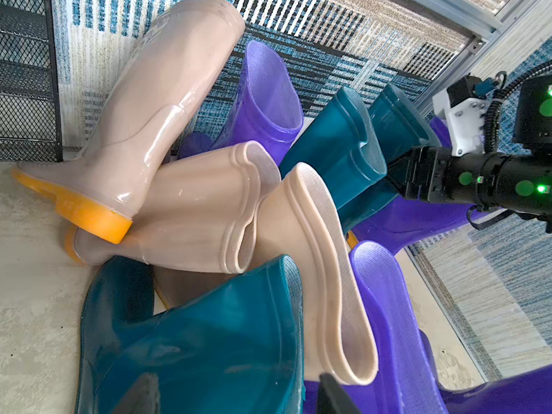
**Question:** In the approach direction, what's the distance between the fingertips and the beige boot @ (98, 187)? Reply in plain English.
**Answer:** 21.7 cm in the pointing direction.

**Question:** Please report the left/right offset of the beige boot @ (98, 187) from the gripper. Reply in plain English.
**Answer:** It's 14.2 cm to the left.

